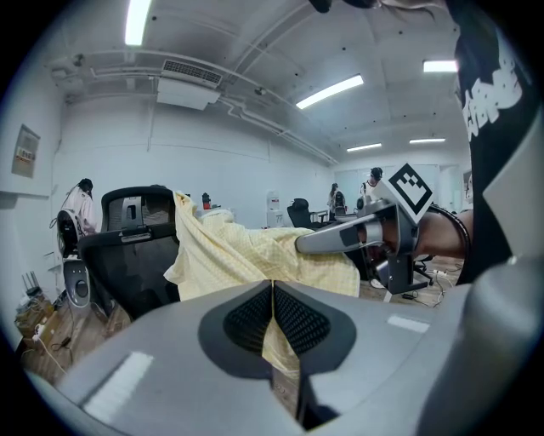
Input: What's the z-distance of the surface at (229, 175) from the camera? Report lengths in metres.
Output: 2.51 meters
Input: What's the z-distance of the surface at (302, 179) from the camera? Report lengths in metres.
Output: 4.20 meters
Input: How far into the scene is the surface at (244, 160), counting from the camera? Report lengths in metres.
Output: 2.71 meters
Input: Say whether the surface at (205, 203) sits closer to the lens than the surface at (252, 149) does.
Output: yes
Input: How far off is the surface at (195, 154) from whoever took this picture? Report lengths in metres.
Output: 1.99 meters
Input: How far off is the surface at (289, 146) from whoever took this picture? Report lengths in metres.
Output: 3.68 meters
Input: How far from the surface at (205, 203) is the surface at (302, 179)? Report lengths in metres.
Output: 3.51 meters
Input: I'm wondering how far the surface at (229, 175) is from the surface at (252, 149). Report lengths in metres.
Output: 0.92 meters
